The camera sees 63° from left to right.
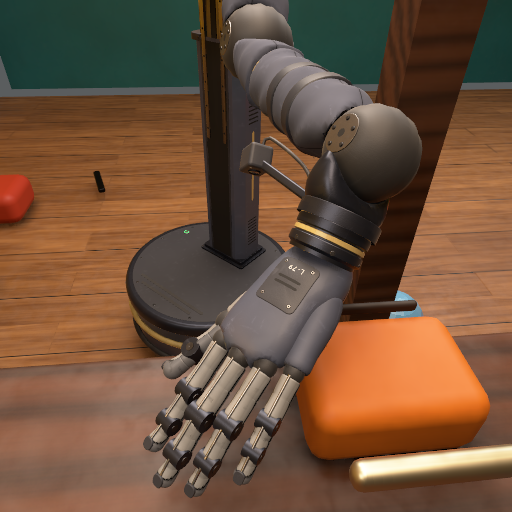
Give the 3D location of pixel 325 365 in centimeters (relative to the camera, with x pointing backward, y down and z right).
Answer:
(-35.0, 9.2, 5.8)

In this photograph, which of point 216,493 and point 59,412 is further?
point 59,412

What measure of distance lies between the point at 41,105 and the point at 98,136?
0.847m

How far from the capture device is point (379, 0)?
134.02 inches

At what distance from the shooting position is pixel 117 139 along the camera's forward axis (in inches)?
108.45

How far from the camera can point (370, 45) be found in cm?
361.2

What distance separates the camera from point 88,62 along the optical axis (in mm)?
3471

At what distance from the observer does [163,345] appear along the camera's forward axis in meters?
1.254

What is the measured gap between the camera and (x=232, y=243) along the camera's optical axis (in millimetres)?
1311

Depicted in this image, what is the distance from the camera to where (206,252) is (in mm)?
1399

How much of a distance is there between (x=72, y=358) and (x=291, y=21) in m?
3.199

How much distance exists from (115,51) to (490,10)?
3179mm

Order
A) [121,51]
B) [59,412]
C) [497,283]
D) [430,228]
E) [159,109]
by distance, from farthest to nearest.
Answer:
[121,51] → [159,109] → [430,228] → [497,283] → [59,412]

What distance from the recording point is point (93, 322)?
1492 millimetres

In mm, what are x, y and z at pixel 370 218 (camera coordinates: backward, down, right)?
(-314, -28, 86)

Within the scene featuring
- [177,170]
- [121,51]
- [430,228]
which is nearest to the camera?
[430,228]

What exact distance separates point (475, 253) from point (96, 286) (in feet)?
5.318

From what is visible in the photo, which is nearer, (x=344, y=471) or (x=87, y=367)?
(x=344, y=471)

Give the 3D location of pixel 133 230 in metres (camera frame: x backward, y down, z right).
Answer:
(-1.943, -0.119, -0.572)

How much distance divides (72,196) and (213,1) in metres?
1.538

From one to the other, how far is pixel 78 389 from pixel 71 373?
0.023 metres

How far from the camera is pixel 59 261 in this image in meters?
1.757
